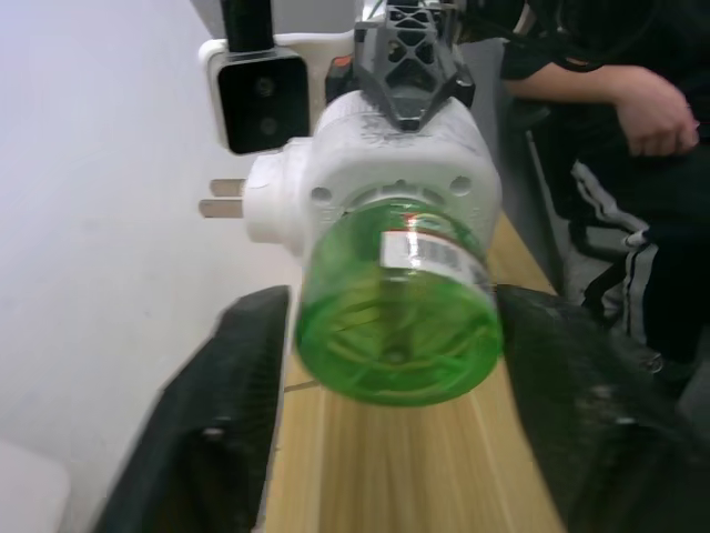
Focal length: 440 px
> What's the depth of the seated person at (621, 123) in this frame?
74.3 cm
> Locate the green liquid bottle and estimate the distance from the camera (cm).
(399, 322), 8.5 cm
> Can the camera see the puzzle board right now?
No
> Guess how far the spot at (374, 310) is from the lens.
8.6 cm
